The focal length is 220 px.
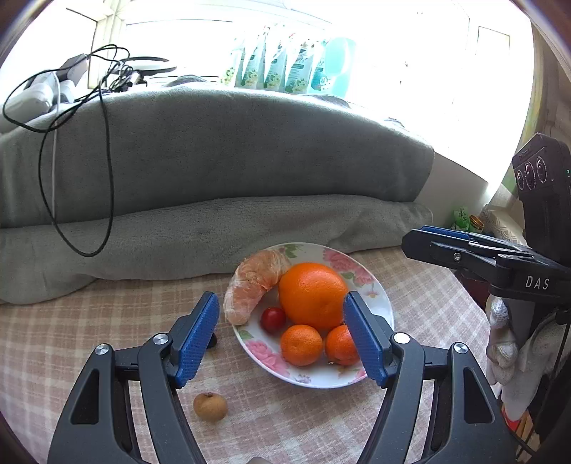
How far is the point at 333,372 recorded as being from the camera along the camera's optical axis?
165 millimetres

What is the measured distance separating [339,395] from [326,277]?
0.402ft

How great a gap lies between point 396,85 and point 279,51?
40.23 inches

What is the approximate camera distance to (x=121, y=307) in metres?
0.19

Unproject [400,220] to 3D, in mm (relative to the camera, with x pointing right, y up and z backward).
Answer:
(219, 29, -360)

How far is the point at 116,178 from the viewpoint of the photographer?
18.2 cm

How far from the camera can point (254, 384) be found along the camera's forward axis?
168mm

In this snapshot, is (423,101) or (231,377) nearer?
(231,377)

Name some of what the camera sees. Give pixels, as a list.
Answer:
- floral plate (383, 313)

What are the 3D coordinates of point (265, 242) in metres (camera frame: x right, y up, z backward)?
(-0.018, -0.008, -0.271)

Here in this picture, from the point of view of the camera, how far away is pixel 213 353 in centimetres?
18.4

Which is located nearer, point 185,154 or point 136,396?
point 136,396

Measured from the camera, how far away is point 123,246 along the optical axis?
0.608 feet

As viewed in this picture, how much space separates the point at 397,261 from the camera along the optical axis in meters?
0.35

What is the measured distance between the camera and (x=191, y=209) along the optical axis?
228mm

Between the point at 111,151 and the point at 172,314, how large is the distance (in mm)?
183

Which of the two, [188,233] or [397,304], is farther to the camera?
[397,304]

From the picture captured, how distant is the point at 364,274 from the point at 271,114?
0.22 meters
